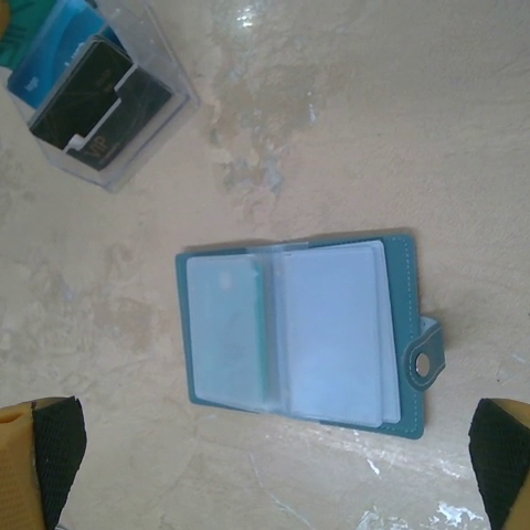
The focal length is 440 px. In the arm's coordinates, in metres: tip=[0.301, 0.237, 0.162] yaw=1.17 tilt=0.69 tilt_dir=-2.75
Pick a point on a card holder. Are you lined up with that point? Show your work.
Card holder: at (309, 330)
Going straight down, the gripper lands at: (411, 337)
Gap right in the image ≈ -0.062 m
Gap up in the image ≈ -0.005 m
Image right, in the arm's axes = (cos(yaw), sin(yaw)) = (cos(1.17), sin(1.17)) = (0.390, 0.921)
Image up, in the arm's axes = (-sin(yaw), cos(yaw)) = (-0.921, 0.390)
Move = gap right × image right + gap up × image up = -0.062 × (0.390, 0.921) + (-0.005) × (-0.921, 0.390) = (-0.020, -0.059) m
Goal = tip + move = (0.301, 0.237) + (-0.020, -0.059) = (0.281, 0.178) m
Distance to move = √((-0.020)² + (-0.059)²) = 0.062 m
Lined up (within 0.02 m)? 0.062 ≥ 0.02, so no
